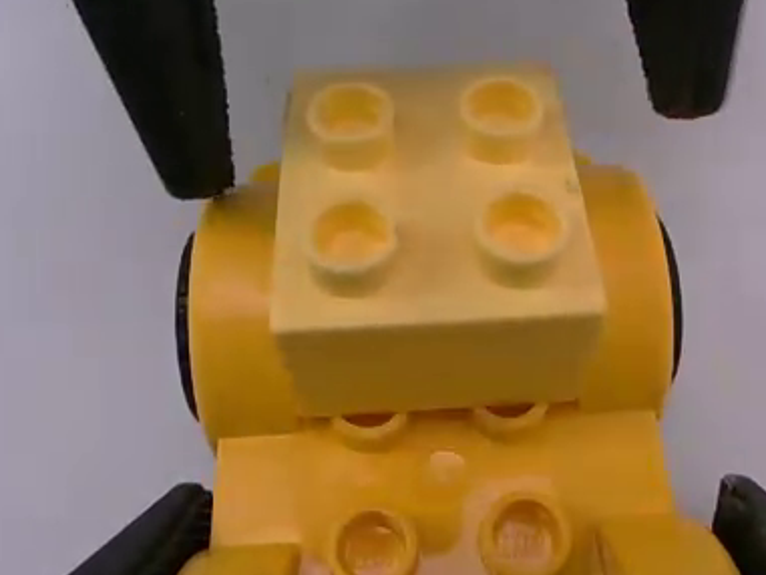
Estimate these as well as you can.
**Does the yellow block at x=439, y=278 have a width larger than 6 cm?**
No

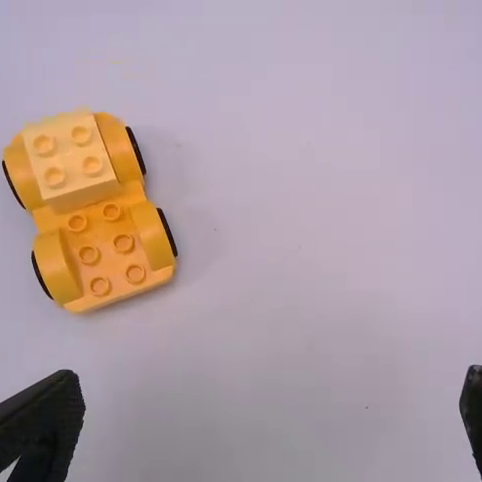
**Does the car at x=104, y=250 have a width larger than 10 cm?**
No

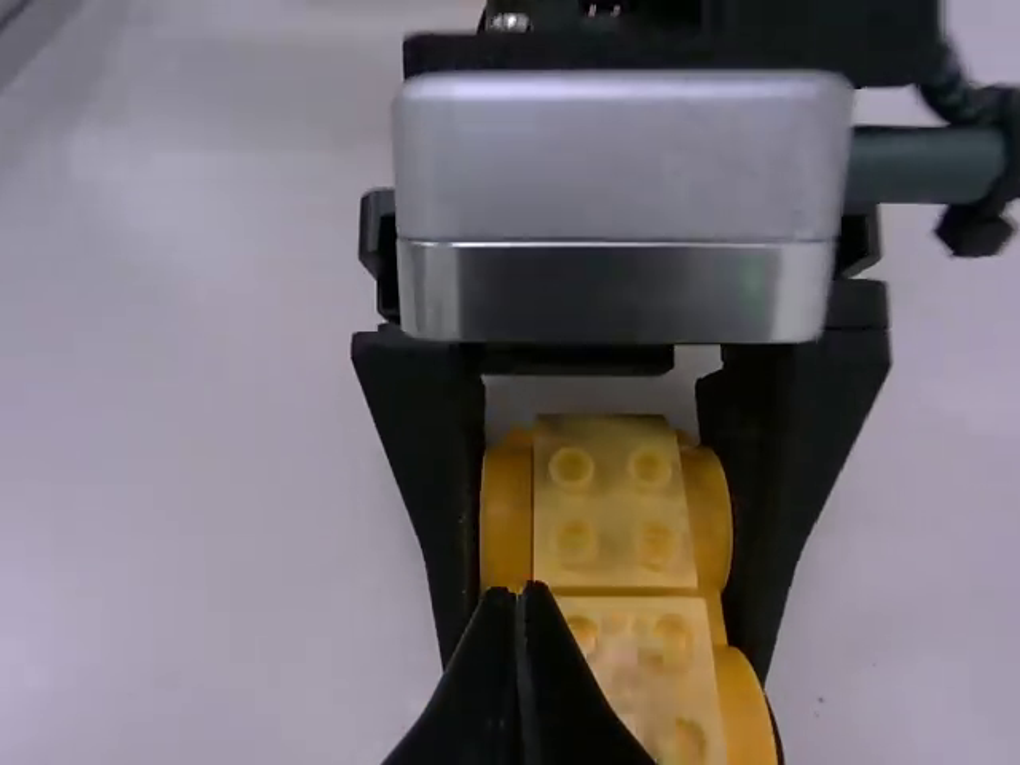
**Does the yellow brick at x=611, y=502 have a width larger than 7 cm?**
No

